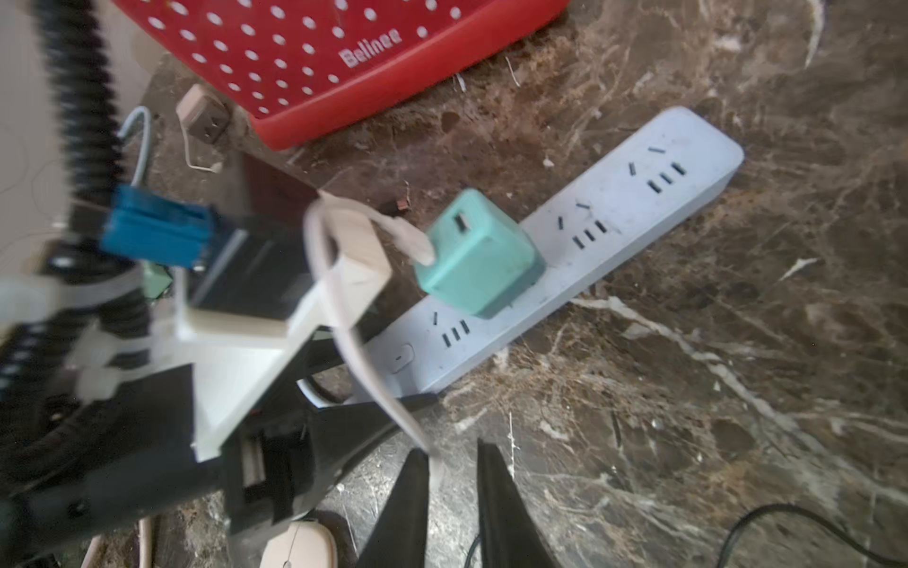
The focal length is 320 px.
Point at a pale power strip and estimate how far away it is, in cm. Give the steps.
Pixel: (633, 196)
Edges: (527, 218), (581, 291)
Apparent span = sqrt((581 - 527)^2 + (291 - 218)^2) = 91 px
Actual span: about 4.7 cm
Depth = focal length * actual span / apparent span = 320 * 4.7 / 91 = 16.5 cm
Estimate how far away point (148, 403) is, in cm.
11.4
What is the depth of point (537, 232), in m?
0.17
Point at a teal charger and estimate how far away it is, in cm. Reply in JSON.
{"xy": [476, 255], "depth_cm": 12.7}
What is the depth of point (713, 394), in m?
0.16
